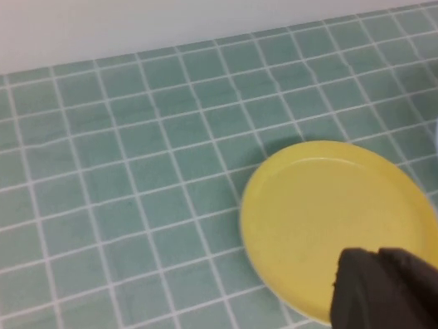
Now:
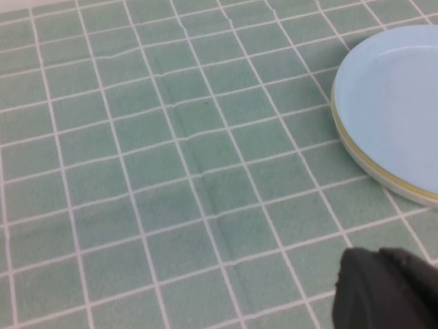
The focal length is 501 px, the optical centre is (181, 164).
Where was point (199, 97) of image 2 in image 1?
[123, 196]
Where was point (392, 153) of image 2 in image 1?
[289, 263]
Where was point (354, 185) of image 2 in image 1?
[255, 295]
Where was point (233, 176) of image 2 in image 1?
[150, 284]
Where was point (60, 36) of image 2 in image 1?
out of view
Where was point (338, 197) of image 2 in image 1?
[240, 306]
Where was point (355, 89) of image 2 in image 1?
[263, 195]
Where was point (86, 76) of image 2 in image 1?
[15, 168]
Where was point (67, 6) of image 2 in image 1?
out of view
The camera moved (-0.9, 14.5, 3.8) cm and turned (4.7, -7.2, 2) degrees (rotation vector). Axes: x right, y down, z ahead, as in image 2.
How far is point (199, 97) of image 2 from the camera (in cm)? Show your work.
Match in image 1: (123, 196)
Lens distortion: small
With the camera's turn undone = (123, 196) rotated by (-4.7, 7.2, -2) degrees = (188, 238)
Shift in y = 238 - 97 = 141 px
Pixels from centre = 238 - 164 = 74 px
Depth = (focal length * move down - pixels from centre * move ahead) / shift = (501 * 14.5 - 74 * 3.8) / 141 = (7264.5 - 281.2) / 141 = 6983.3 / 141 = 49.5 cm
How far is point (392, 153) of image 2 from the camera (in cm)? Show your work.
Match in image 1: (289, 263)
Lens distortion: small
With the camera's turn undone = (289, 263) rotated by (-4.7, 7.2, -2) degrees = (364, 306)
Shift in y = 306 - 153 = 153 px
Pixels from centre = 306 - 164 = 142 px
Depth = (focal length * move down - pixels from centre * move ahead) / shift = (501 * 14.5 - 142 * 3.8) / 153 = (7264.5 - 539.6) / 153 = 6724.9 / 153 = 44.0 cm
